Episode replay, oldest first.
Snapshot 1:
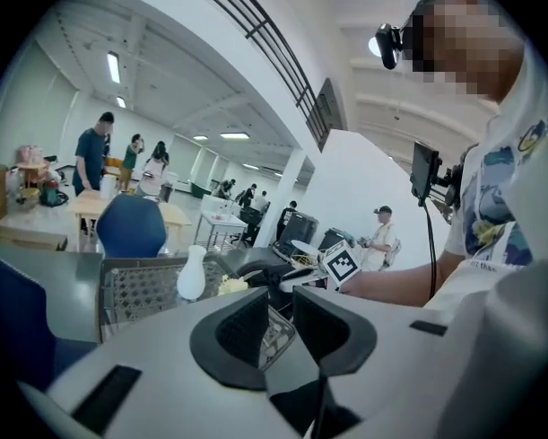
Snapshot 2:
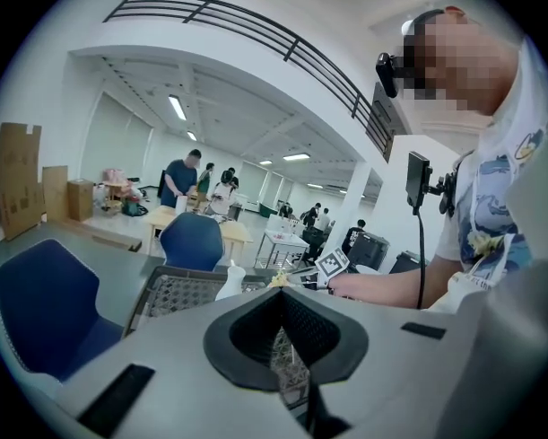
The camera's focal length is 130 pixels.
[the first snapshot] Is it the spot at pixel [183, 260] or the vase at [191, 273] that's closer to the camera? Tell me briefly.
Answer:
The vase at [191, 273], I think.
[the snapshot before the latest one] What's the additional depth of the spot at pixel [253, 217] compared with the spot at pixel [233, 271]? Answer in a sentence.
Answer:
The spot at pixel [253, 217] is farther by 8.7 feet.
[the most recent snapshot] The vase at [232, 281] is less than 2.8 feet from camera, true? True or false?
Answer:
true
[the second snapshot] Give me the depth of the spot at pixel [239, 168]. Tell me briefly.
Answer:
Maybe 19.2 feet.
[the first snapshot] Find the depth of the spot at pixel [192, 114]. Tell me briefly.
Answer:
9.9 feet, roughly.
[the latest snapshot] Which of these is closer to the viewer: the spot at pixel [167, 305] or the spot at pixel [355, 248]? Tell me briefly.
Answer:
The spot at pixel [167, 305], by the look of it.
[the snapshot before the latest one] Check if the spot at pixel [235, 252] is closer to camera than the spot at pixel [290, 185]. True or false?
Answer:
true
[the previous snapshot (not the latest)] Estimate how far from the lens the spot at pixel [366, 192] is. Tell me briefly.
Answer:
Roughly 9.7 feet.
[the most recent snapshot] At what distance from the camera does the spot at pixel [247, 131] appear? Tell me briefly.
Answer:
Roughly 11.2 feet.
